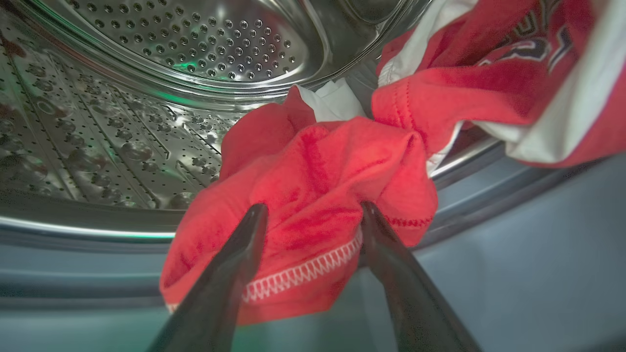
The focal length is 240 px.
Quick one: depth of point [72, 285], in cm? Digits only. 10.4
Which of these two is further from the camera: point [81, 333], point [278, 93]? point [278, 93]
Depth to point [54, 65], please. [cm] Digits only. 25.6
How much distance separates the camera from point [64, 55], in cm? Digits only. 26.1
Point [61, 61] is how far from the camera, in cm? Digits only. 26.1
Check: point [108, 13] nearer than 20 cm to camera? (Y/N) N
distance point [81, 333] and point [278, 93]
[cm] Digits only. 32.1
